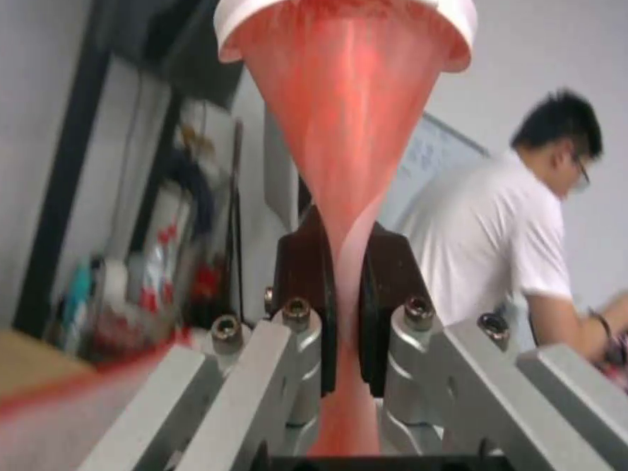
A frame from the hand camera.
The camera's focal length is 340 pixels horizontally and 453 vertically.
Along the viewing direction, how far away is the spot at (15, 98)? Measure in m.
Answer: 0.64
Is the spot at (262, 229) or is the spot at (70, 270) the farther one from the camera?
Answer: spot at (262, 229)
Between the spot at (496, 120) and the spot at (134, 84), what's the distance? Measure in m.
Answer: 2.45
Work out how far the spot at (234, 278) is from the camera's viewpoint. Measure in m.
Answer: 2.22
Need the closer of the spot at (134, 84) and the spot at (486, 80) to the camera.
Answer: spot at (134, 84)
